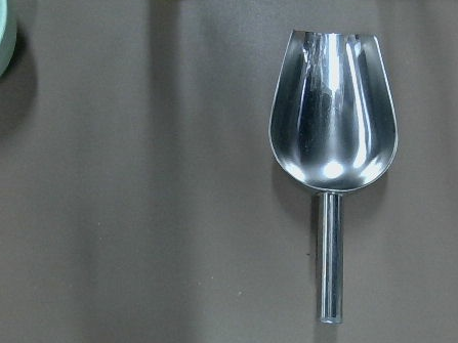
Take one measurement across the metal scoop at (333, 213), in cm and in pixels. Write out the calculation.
Real size: about 23.1 cm
Edges: (333, 33), (333, 324)
Size in pixels = 324 - 33 = 291 px
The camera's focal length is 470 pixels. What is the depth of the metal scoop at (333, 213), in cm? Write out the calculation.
Distance from the camera = focal length * real size / size in pixels = 470 * 23.1 / 291 = 37.3 cm
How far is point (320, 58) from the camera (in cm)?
37.6
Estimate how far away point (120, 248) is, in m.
0.38
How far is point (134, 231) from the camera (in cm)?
38.2
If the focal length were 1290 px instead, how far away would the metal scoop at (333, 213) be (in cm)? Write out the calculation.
Distance from the camera = focal length * real size / size in pixels = 1290 * 23.1 / 291 = 102.4 cm
